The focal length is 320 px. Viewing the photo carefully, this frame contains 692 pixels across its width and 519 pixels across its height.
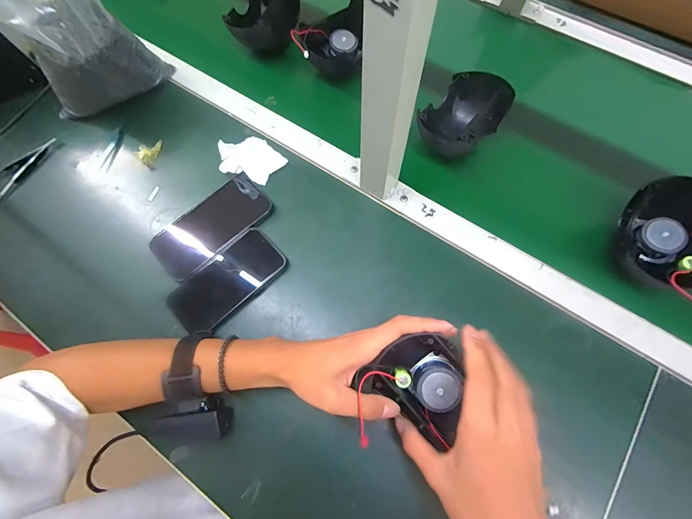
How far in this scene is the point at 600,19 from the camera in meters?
0.569

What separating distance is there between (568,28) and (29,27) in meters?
0.783

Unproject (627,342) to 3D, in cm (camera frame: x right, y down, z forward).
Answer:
(33.9, 10.0, 39.0)

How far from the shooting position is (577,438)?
357 millimetres

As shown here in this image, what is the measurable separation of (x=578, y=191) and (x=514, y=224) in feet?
0.358

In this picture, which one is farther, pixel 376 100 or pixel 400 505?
pixel 400 505

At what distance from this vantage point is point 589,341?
383 millimetres

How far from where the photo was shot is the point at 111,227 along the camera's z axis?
0.443 metres

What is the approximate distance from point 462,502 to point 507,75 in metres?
0.798

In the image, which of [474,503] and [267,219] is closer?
[474,503]

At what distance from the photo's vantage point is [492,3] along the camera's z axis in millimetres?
580

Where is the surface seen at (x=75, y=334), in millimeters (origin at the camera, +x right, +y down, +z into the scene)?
(-349, 97, 418)

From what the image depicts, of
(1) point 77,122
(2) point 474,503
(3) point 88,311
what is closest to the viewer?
(2) point 474,503

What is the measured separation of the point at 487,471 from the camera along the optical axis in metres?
0.249

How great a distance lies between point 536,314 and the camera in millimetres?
402

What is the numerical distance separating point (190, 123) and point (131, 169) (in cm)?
11.0

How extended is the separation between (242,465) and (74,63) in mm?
532

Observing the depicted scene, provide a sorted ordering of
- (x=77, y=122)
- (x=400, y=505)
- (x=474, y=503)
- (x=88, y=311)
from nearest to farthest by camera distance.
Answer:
(x=474, y=503)
(x=400, y=505)
(x=88, y=311)
(x=77, y=122)

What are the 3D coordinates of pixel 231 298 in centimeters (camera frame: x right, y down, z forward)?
(-14.2, 4.9, 40.3)

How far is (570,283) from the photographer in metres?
0.406

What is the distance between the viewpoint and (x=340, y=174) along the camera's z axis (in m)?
0.472

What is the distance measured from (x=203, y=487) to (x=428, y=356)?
11.11 inches

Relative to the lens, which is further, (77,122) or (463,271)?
(77,122)
